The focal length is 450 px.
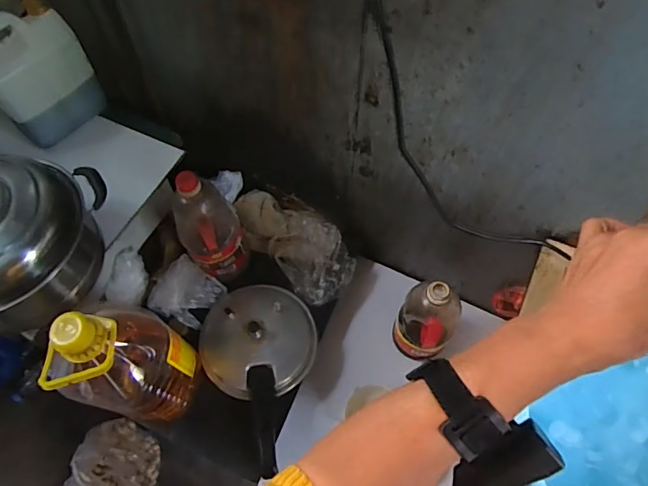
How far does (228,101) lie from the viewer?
809mm

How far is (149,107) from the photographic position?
35.01 inches

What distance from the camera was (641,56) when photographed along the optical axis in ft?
1.51

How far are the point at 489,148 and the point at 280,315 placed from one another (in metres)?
0.47

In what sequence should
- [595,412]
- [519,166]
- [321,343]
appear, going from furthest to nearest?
[321,343]
[519,166]
[595,412]

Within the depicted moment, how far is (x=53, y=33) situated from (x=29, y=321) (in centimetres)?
49.0

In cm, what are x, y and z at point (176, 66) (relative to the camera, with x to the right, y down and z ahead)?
(-26.6, -31.8, 79.9)

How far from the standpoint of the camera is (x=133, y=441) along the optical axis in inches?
48.85

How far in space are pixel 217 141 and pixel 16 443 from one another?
1.05 metres

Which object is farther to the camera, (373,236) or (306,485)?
(373,236)

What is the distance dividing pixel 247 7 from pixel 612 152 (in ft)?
1.63

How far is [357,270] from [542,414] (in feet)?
1.69

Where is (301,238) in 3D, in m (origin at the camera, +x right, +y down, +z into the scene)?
(-0.049, -0.008, 0.940)

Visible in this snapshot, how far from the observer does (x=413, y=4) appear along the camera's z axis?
1.665 feet

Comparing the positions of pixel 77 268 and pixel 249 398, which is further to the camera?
pixel 249 398

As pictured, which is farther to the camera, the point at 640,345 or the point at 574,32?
the point at 574,32

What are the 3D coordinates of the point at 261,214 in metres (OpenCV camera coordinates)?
(-0.135, -0.062, 0.965)

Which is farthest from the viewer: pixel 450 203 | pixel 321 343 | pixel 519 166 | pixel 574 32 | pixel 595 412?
pixel 321 343

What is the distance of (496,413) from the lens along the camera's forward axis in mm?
289

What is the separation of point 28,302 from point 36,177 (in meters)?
0.17

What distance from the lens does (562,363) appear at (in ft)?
0.94

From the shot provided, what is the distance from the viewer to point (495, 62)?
20.68 inches

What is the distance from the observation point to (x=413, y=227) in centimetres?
83.9
